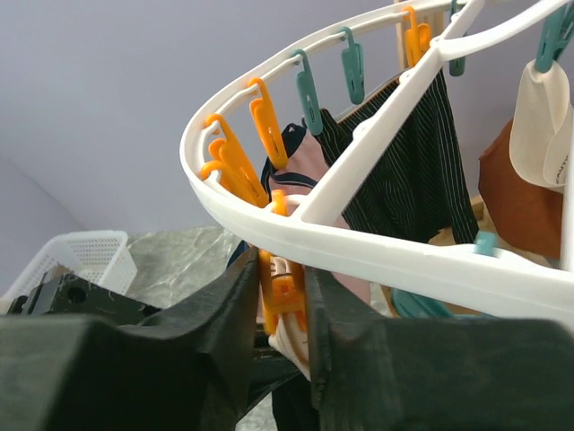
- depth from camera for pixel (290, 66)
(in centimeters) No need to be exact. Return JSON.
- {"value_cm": 28}
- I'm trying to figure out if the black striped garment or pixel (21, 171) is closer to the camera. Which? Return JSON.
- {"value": "black striped garment"}
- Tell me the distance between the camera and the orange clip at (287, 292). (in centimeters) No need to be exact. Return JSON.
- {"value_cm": 14}
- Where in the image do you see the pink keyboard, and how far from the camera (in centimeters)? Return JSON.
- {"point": null, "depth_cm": null}
